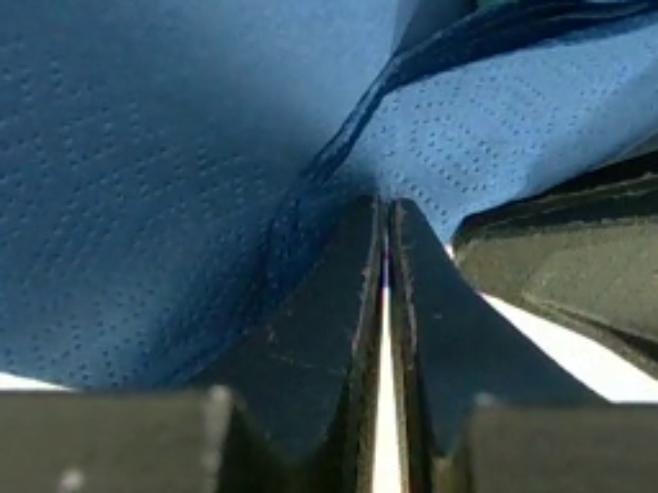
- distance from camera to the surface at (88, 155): 11.8 centimeters
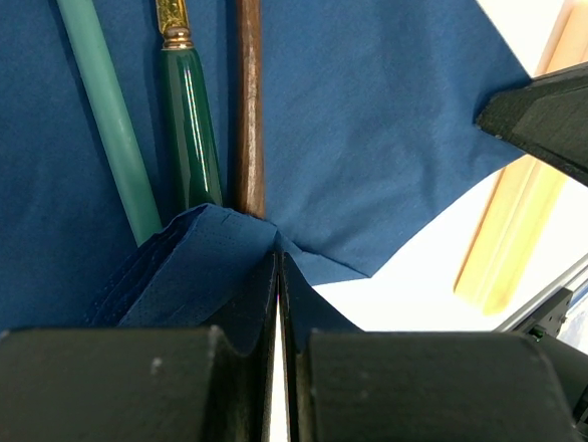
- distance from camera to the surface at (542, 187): 25.6 centimeters
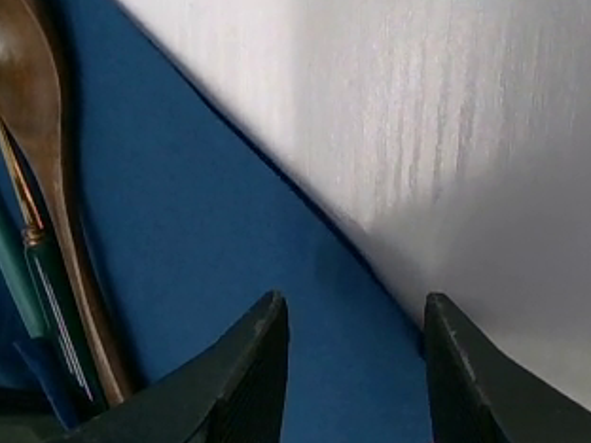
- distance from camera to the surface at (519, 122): 12.4 centimeters
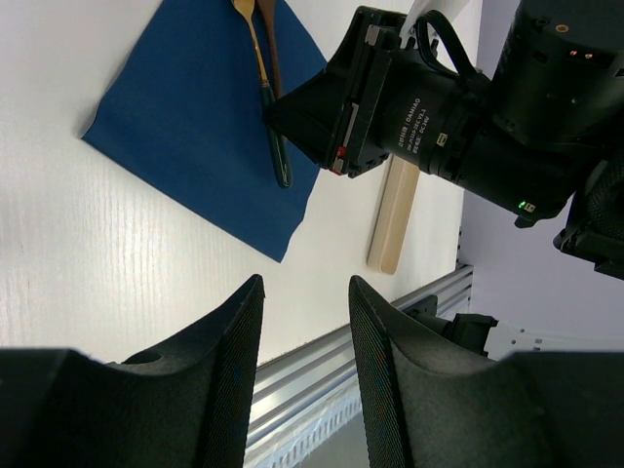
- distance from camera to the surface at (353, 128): 24.1 centimeters
